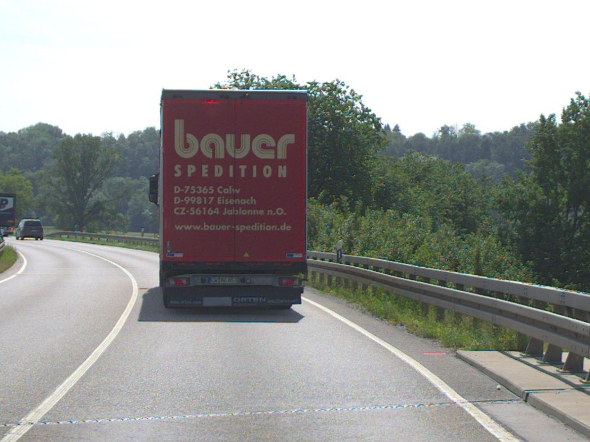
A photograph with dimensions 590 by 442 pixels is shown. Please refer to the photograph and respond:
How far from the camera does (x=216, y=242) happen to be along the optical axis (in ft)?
110

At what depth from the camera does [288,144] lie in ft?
110

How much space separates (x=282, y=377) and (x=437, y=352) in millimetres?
4824

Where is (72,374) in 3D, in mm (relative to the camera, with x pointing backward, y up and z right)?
(-19993, -1560, -2267)

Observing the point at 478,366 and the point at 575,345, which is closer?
the point at 575,345

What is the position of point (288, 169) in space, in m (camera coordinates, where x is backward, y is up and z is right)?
(-33.51, 0.87, -0.11)

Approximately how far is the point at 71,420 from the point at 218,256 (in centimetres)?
1798

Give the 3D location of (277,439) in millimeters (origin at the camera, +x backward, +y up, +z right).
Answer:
(-14371, -1598, -130)

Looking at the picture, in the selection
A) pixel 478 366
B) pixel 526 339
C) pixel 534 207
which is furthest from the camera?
pixel 534 207

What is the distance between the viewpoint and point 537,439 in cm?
1434

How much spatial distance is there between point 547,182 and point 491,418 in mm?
61039

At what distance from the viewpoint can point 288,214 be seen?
33514mm

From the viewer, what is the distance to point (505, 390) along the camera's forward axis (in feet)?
61.2

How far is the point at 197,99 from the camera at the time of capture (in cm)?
3320

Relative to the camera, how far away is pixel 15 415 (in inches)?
627

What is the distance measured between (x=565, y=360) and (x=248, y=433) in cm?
718

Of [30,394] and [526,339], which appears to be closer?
[30,394]

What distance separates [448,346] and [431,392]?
677 centimetres

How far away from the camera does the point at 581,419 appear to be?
15.5 metres

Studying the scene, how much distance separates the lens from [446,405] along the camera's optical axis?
17.1m

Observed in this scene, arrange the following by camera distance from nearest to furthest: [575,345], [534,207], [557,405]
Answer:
[557,405] < [575,345] < [534,207]

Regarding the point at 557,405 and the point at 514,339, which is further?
the point at 514,339

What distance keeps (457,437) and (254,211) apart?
19.2 m
